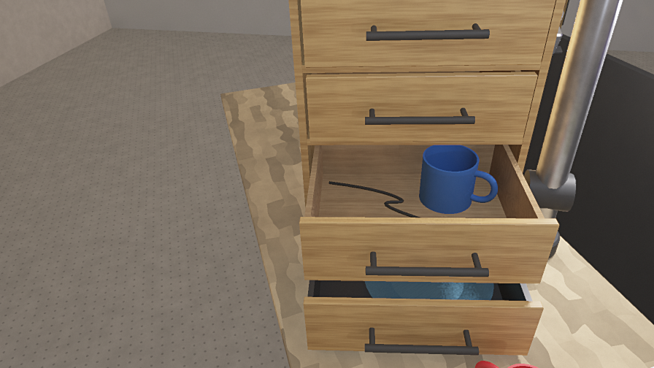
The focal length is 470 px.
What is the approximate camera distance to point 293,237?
0.898 meters

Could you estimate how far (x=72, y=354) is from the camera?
142.8cm

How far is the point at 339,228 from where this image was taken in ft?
1.899

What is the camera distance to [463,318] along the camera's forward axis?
2.042 ft

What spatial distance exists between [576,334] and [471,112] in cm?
36.8

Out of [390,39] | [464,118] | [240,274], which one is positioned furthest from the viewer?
[240,274]

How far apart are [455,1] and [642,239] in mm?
804

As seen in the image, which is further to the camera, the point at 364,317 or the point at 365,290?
the point at 365,290

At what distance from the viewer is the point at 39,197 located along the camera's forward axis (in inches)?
82.57

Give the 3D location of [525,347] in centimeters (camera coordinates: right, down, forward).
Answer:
(27.5, 22.7, 65.1)

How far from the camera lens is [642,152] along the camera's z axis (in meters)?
1.008

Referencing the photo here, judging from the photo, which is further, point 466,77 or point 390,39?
point 466,77

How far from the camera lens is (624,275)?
112.2 centimetres

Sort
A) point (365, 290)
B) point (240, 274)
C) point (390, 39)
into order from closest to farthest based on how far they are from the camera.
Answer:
point (390, 39) → point (365, 290) → point (240, 274)

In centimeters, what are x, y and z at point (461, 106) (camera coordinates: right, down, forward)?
(18.8, -10.9, 65.6)

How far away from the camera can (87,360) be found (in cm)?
141.0

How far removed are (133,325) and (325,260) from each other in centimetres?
114.7

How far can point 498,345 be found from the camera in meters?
0.651

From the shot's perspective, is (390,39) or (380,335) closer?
(390,39)

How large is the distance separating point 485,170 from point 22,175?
2246 mm

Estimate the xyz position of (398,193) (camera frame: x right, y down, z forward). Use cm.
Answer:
(11.9, 1.5, 78.4)

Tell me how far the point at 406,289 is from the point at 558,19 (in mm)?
445

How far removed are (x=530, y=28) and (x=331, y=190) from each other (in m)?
0.383
